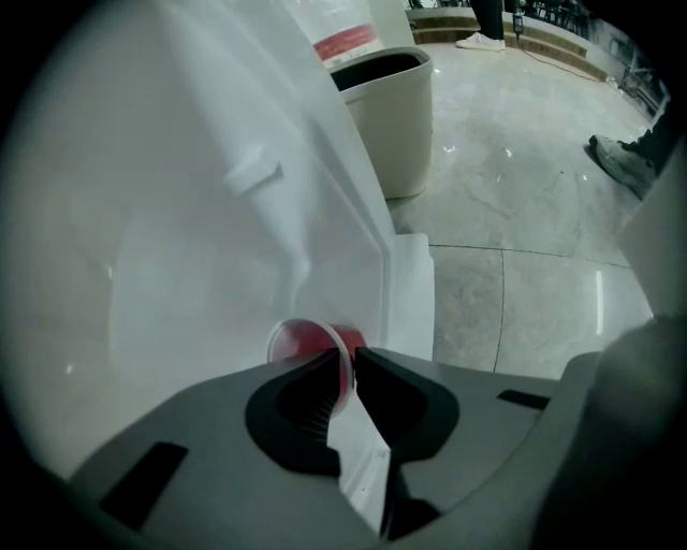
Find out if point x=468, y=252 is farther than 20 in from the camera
no

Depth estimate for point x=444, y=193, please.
10.3 in

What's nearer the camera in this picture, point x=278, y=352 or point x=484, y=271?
point x=278, y=352

